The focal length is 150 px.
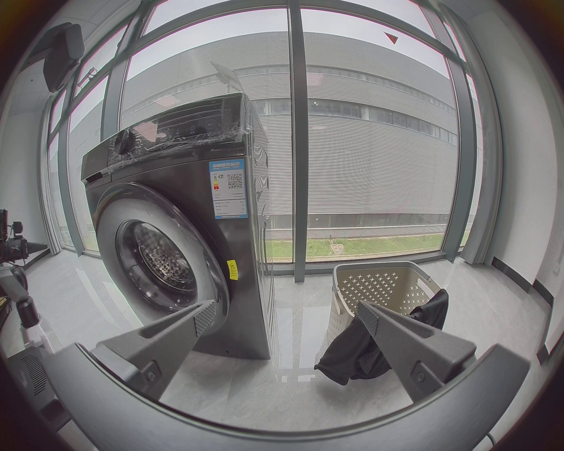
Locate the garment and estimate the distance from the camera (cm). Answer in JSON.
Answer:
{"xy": [359, 351], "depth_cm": 30.0}

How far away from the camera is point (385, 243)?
1043 millimetres

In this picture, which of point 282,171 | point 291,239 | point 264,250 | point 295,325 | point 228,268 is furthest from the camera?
point 291,239

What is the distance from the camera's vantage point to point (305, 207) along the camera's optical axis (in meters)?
0.794

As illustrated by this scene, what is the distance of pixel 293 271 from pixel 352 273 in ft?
1.737

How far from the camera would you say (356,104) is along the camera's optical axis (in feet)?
2.356

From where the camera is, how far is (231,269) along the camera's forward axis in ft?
1.063

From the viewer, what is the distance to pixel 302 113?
63.7cm

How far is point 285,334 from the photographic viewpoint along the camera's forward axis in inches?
23.96

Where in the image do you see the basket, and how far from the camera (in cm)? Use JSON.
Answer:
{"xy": [382, 285], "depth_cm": 55.8}

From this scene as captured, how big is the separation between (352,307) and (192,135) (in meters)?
0.812

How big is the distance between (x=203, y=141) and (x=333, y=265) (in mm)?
1055

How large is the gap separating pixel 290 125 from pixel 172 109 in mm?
705

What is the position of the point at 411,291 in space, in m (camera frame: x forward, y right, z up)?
(0.488, 0.535, -0.274)

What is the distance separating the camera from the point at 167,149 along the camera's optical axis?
9.01 inches

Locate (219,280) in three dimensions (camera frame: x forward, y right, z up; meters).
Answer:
(0.286, -0.127, -0.111)

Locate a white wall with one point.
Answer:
[529,193]

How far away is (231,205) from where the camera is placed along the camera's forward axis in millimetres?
276

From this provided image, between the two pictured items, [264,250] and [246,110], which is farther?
[264,250]

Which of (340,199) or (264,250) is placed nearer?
(264,250)
